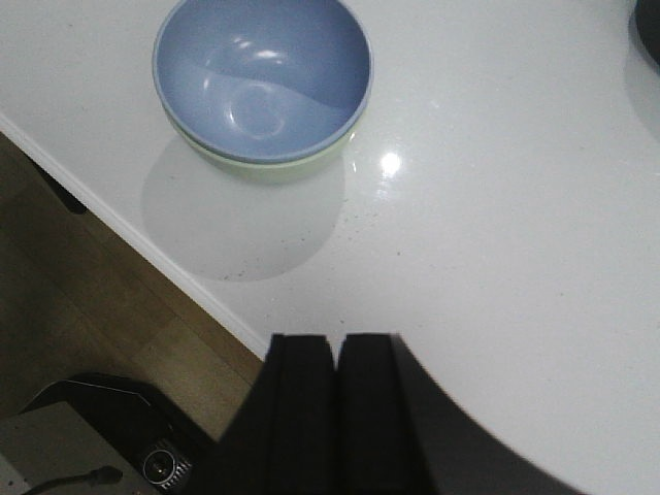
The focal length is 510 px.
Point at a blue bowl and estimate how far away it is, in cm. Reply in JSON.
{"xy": [262, 79], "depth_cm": 37.4}
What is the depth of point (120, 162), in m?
0.362
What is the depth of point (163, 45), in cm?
31.5
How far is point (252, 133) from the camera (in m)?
0.362
